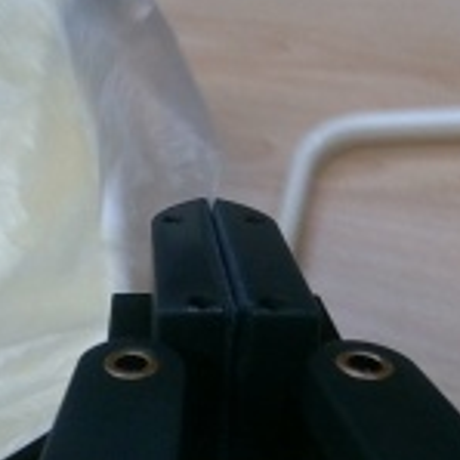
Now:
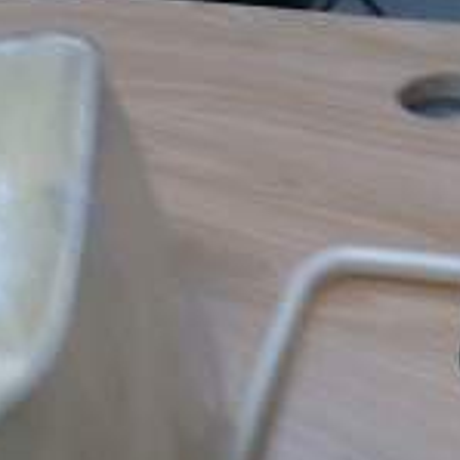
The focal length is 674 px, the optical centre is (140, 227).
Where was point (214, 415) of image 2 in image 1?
hidden
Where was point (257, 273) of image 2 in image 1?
[259, 153]
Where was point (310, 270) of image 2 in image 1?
[312, 144]
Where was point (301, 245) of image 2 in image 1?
[300, 115]
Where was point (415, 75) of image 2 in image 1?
out of view
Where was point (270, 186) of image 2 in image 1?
[258, 55]
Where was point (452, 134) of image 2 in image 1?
out of view
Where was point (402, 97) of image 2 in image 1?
out of view
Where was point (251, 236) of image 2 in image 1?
[246, 114]
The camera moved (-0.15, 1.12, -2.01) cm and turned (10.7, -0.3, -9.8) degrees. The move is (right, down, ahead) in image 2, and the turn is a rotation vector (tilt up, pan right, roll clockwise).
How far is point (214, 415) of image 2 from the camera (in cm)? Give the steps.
Same point in image 1: hidden, so can't triangulate
Estimated depth ≈ 27.1 cm
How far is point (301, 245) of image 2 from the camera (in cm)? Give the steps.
Same point in image 1: (300, 115)
Lens distortion: small
Corrected for the turn = (300, 115) rotated by (-10.7, 0.3, 9.8) degrees = (308, 270)
Shift in y = 270 - 245 = 25 px
Pixels from centre = 270 - 227 = 43 px
Depth = (focal length · move down - pixels from centre · move ahead) / shift = (674 · 1.12 - 43 · (-2.01)) / 25 = (754.88 - (-86.43)) / 25 = 841.31 / 25 = 33.7 cm
